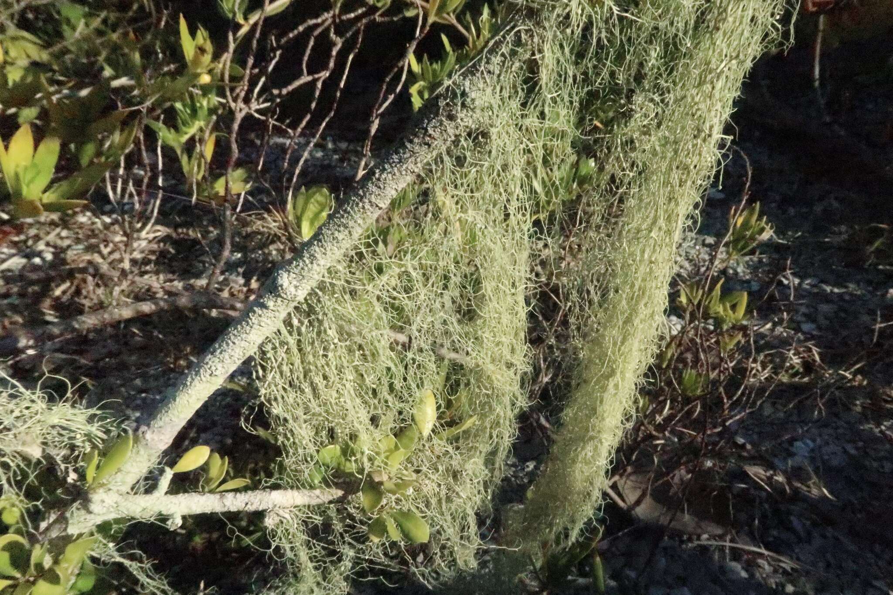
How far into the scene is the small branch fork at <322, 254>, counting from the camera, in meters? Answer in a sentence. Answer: From where the picture was taken, the small branch fork at <322, 254> is about 0.62 m away.
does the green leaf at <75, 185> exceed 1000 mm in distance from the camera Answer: No.
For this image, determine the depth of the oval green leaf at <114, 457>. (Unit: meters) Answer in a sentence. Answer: Along the camera's viewing axis, the oval green leaf at <114, 457> is 0.65 m out.
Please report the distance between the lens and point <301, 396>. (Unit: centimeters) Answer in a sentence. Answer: Point <301, 396> lies at roughly 70 cm from the camera.
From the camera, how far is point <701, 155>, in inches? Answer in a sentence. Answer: The distance between the lens and point <701, 155> is 25 in.
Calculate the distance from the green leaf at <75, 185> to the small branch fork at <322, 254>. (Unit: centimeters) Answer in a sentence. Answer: Going straight from the green leaf at <75, 185> to the small branch fork at <322, 254> covers 33 cm.
